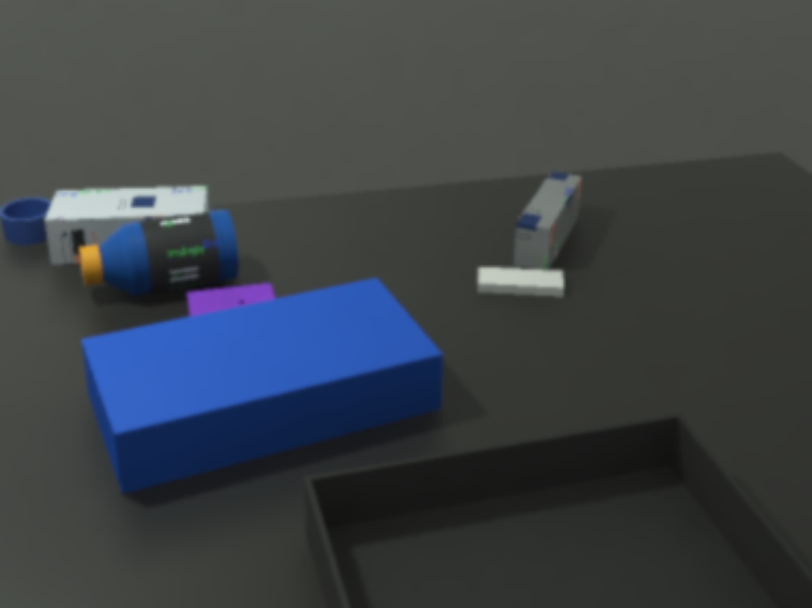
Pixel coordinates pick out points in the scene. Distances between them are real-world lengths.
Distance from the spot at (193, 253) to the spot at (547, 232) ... 282 millimetres
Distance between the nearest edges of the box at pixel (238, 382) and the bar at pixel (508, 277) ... 98 millimetres
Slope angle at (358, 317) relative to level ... 0°
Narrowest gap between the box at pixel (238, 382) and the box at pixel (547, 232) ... 151 millimetres
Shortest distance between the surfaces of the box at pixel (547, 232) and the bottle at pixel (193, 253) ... 226 millimetres
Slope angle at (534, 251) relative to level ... 90°
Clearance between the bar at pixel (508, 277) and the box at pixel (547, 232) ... 10 millimetres
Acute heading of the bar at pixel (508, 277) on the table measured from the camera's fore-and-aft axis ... 87°
